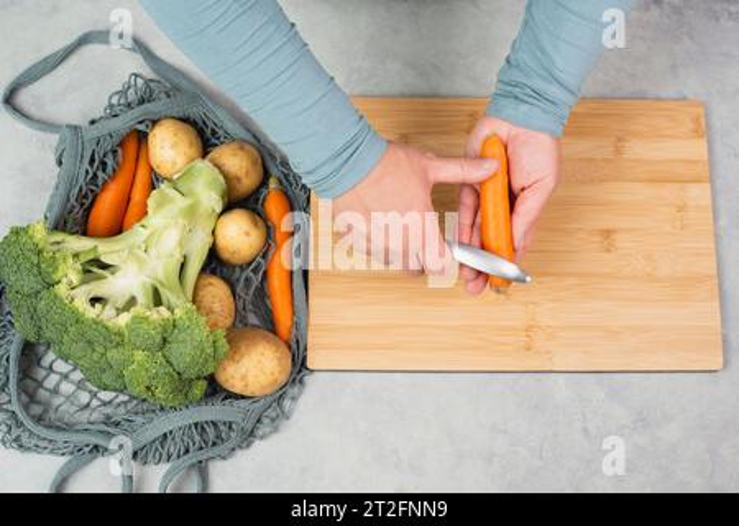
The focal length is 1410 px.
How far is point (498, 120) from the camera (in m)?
1.36
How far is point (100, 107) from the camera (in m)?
1.57
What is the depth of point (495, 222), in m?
1.33
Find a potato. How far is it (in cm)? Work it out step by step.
Pixel: (253, 362)
Edge pixels: (215, 375), (289, 350)
Span in pixels = sqrt((289 - 215)^2 + (375 - 350)^2) = 78 px
Physical span ≈ 7.9 cm
Distance from the camera = focal length * physical span / span in pixels = 1410 * 7.9 / 78 = 142.8 cm
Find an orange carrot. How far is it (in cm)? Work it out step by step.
Pixel: (276, 260)
Edge pixels: (273, 176), (283, 341)
Span in pixels = sqrt((283 - 273)^2 + (341 - 176)^2) = 165 px
Physical span ≈ 17.2 cm
Distance from the camera = focal length * physical span / span in pixels = 1410 * 17.2 / 165 = 147.0 cm
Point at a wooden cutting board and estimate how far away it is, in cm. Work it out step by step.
Pixel: (575, 260)
Edge pixels: (309, 326), (710, 214)
Span in pixels = sqrt((710 - 309)^2 + (326 - 214)^2) = 416 px
Physical span ≈ 43.6 cm
Distance from the camera = focal length * physical span / span in pixels = 1410 * 43.6 / 416 = 147.8 cm
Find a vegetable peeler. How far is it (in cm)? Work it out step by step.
Pixel: (488, 263)
Edge pixels: (449, 244), (529, 280)
Span in pixels = sqrt((529 - 449)^2 + (280 - 244)^2) = 88 px
Physical span ≈ 8.3 cm
Distance from the camera = focal length * physical span / span in pixels = 1410 * 8.3 / 88 = 133.0 cm
